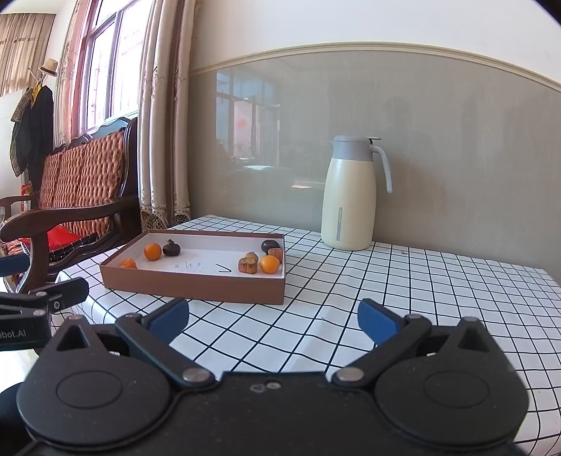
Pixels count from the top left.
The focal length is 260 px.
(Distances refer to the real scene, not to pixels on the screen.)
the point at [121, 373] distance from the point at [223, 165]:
891 millimetres
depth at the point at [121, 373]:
50 millimetres
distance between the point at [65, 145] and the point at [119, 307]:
1870 millimetres
